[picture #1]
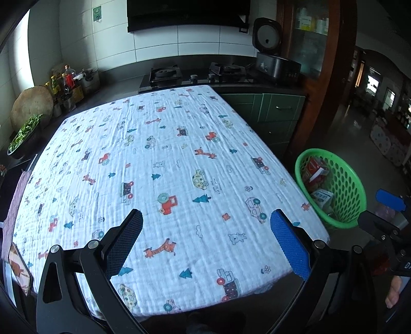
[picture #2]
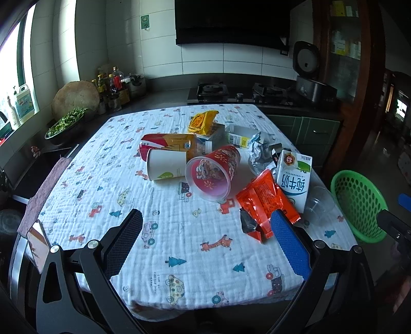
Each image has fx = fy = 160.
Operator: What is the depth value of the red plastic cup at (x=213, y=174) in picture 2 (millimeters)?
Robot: 333 mm
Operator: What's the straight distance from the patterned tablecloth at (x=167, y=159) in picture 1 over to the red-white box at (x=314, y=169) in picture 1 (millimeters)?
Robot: 403 mm
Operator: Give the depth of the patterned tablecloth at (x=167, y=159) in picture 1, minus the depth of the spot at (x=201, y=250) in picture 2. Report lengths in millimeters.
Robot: 118 mm
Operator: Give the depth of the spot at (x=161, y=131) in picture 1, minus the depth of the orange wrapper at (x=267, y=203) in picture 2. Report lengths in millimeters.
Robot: 175 mm
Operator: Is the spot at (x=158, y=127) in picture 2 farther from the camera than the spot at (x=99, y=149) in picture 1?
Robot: Yes
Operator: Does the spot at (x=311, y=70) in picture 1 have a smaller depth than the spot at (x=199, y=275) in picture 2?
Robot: No
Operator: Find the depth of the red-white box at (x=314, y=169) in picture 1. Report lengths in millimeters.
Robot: 383 mm
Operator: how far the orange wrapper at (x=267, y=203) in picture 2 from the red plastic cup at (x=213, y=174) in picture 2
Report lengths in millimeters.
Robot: 130 mm
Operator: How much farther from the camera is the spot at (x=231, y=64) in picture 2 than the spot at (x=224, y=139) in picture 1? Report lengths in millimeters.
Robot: 683 mm
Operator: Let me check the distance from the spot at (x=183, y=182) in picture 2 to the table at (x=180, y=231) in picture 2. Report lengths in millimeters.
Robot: 121 mm
